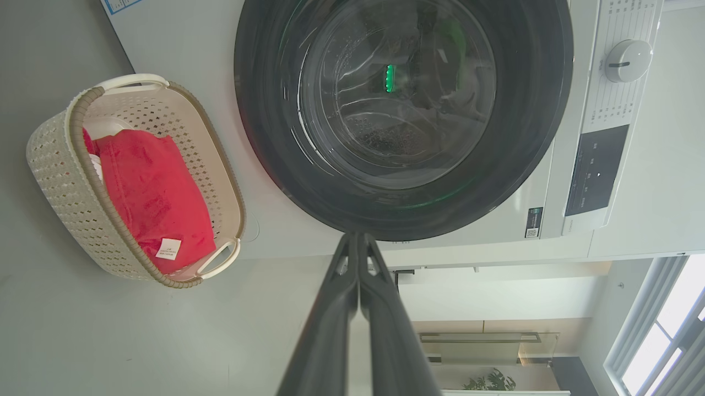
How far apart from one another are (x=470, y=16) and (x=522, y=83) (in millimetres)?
116

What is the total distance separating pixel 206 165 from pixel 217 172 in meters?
0.021

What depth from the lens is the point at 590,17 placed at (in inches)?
13.03

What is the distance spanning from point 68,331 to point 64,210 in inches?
6.98

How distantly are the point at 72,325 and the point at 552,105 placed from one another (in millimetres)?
711

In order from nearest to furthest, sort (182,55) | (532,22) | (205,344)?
(532,22) < (182,55) < (205,344)

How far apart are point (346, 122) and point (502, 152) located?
258 mm

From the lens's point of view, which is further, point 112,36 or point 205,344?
point 205,344

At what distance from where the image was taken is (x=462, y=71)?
399 mm

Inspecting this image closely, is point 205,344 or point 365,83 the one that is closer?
point 365,83

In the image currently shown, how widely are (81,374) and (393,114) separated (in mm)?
620

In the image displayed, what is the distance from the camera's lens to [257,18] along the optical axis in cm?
37.2

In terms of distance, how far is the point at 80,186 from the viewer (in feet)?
0.895

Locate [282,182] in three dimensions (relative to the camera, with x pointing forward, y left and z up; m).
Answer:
(0.465, 0.125, 0.049)

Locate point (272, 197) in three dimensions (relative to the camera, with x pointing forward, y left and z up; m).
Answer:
(0.525, 0.161, 0.026)

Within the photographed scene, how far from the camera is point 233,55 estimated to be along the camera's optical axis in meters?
0.410

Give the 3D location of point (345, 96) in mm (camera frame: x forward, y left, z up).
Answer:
(464, 16, 199)

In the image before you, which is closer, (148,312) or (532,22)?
(532,22)

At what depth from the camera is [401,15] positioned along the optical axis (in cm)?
38.7

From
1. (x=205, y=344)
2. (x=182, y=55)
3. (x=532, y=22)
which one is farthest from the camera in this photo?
(x=205, y=344)

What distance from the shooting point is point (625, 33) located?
0.335m

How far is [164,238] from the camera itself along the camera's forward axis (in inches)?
13.60

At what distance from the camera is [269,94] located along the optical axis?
41.9cm
